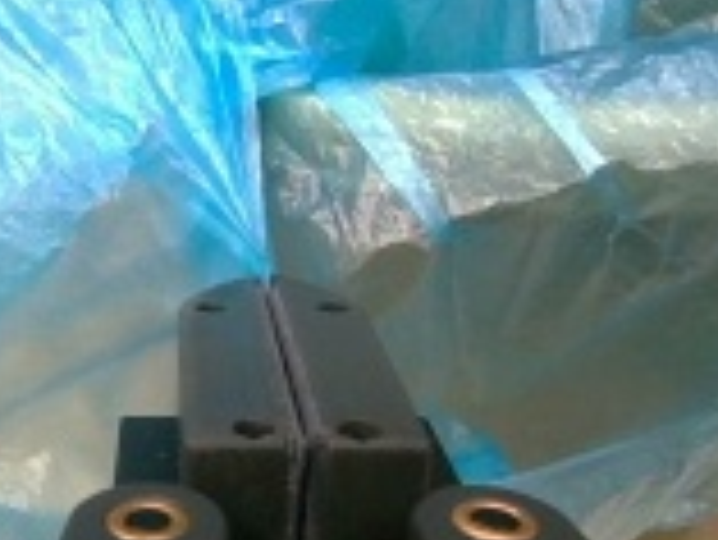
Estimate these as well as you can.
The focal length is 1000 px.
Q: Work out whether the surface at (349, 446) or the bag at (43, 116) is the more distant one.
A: The more distant is the bag at (43, 116).
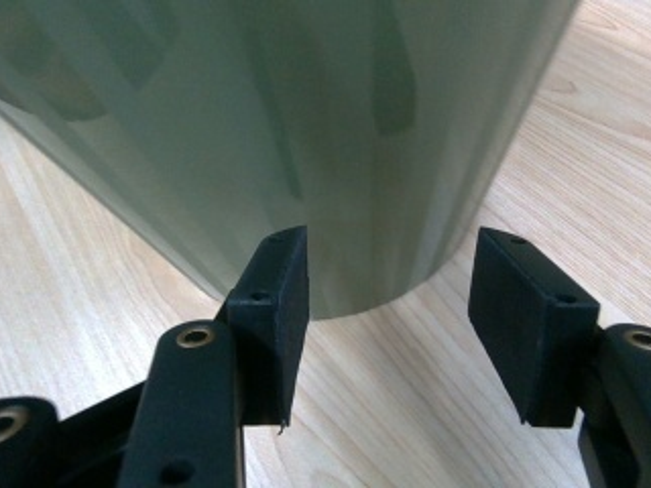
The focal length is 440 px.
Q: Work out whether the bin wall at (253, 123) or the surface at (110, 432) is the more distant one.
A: The more distant is the bin wall at (253, 123).
